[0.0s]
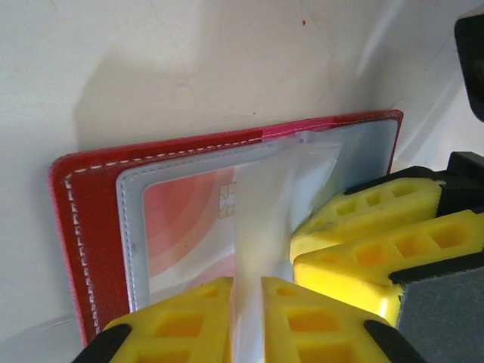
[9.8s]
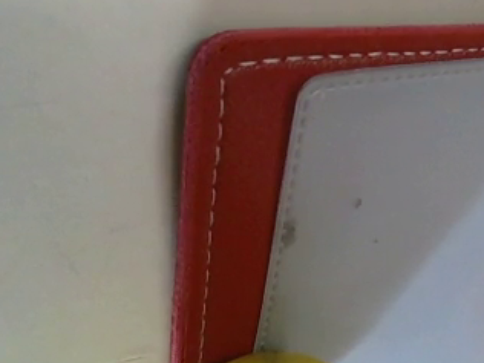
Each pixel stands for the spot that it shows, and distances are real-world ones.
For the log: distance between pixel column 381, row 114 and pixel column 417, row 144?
10 millimeters
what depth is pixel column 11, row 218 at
63 millimeters
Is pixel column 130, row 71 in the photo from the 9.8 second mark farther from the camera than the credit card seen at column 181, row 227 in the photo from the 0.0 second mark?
Nope
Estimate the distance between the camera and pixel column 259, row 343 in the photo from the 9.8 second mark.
89 millimeters
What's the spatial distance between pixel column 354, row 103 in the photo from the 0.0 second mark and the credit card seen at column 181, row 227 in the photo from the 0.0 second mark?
92 millimeters
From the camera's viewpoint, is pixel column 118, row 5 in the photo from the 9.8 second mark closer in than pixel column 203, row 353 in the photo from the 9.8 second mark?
Yep
